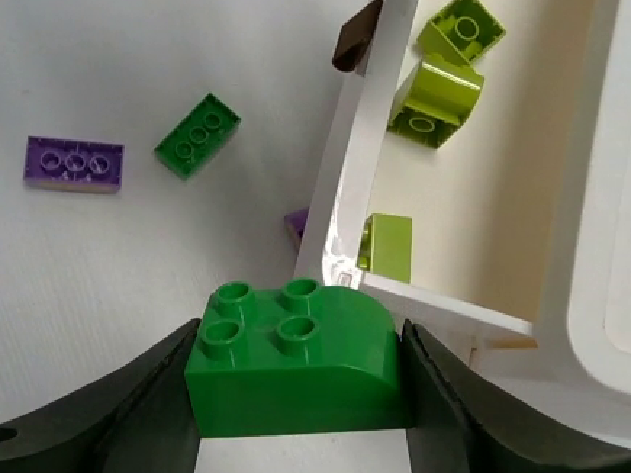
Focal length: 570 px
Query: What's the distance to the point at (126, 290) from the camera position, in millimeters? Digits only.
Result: 410
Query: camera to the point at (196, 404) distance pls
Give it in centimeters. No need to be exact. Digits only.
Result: 12
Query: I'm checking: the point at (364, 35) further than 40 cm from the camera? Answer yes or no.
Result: no
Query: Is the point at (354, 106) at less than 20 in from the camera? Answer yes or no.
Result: yes
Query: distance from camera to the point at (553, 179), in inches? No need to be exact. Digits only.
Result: 12
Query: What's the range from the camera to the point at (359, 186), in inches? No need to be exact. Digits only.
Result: 9
